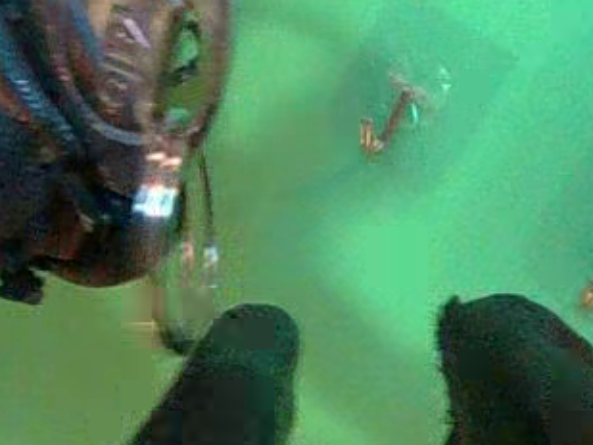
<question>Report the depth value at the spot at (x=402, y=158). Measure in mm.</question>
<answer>251 millimetres</answer>
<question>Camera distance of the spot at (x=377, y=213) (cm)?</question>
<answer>25.7 centimetres</answer>
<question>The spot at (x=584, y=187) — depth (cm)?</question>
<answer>21.8 centimetres</answer>
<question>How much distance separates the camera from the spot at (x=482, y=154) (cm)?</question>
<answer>23.6 centimetres</answer>
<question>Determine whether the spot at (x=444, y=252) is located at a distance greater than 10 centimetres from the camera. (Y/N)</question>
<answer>Y</answer>
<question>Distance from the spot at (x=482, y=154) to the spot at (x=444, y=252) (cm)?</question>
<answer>3.3 centimetres</answer>
